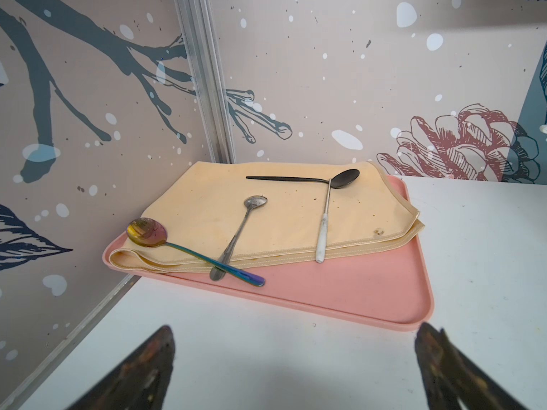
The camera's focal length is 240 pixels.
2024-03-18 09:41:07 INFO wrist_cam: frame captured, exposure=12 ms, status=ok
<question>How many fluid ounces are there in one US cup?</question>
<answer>There are 8 US fluid ounces in one US cup.</answer>
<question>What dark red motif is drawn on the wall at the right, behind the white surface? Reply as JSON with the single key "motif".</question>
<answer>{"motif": "flower"}</answer>
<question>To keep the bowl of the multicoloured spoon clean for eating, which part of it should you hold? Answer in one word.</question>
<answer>Handle</answer>
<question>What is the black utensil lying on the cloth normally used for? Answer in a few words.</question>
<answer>Eating or stirring food</answer>
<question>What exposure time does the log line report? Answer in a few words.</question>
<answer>12 ms</answer>
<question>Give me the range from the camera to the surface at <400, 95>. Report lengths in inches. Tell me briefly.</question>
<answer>Roughly 15.6 inches.</answer>
